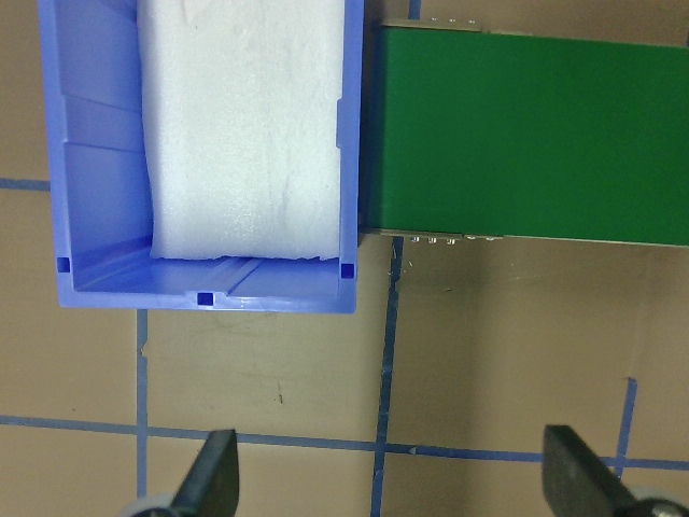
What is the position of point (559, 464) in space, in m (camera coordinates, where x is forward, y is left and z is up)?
(0.133, -0.056, -0.055)

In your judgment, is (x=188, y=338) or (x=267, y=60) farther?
(x=188, y=338)

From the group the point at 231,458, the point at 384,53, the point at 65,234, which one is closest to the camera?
the point at 231,458

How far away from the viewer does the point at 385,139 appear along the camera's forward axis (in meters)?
0.390

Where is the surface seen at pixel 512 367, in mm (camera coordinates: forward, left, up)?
(477, -157, -106)

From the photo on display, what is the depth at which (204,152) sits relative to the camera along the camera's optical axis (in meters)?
0.409

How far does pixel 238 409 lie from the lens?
488 millimetres

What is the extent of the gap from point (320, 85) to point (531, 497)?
44.4 cm

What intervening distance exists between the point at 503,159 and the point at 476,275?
11.8cm

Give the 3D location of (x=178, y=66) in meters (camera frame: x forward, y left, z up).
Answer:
(0.399, 0.137, 0.154)

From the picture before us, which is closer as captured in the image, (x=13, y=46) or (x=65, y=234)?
(x=65, y=234)

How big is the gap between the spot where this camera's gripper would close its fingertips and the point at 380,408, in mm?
338

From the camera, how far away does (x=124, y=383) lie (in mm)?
486

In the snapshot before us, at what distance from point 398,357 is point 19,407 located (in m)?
0.379

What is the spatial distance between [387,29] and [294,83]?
8.3 centimetres

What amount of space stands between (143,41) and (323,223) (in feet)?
0.670

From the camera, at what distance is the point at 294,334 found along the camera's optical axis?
474mm

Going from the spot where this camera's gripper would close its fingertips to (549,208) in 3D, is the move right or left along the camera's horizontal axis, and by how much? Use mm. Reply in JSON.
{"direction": "right", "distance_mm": 146}

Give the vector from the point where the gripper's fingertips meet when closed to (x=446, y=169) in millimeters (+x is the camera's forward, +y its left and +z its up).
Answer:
(232, -65, 128)

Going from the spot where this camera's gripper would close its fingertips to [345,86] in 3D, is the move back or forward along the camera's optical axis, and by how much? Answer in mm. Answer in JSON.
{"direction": "forward", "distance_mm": 160}

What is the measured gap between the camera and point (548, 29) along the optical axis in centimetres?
42.4

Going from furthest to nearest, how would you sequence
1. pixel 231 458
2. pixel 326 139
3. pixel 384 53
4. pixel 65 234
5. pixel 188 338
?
1. pixel 188 338
2. pixel 326 139
3. pixel 384 53
4. pixel 65 234
5. pixel 231 458

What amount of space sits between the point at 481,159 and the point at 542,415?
0.863ft

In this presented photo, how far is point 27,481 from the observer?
0.506 m

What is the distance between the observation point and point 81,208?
34.1cm

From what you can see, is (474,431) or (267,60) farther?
(474,431)

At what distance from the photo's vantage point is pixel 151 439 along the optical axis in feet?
1.627
